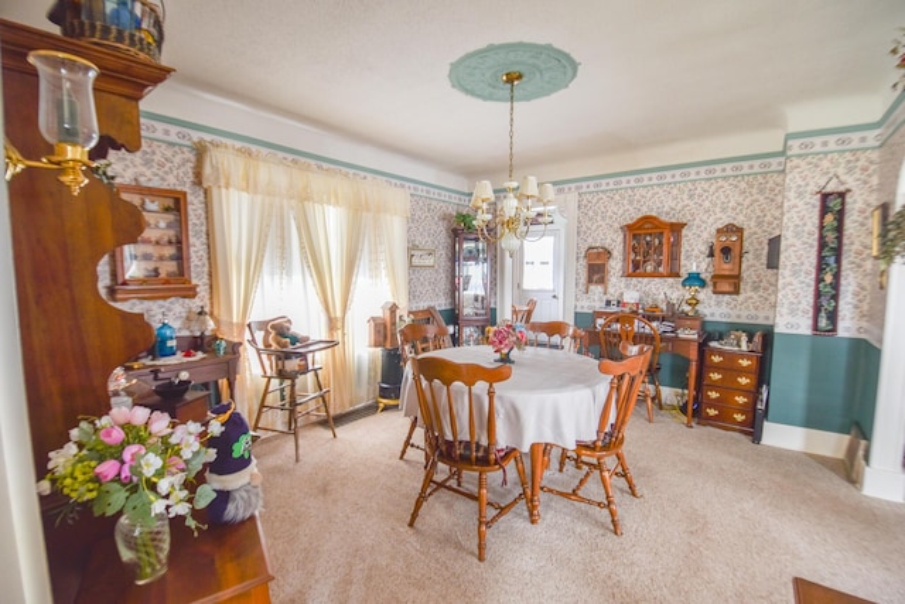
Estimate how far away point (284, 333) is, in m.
3.157
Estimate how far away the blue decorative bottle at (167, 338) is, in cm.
268.2
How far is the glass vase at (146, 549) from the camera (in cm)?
92.2
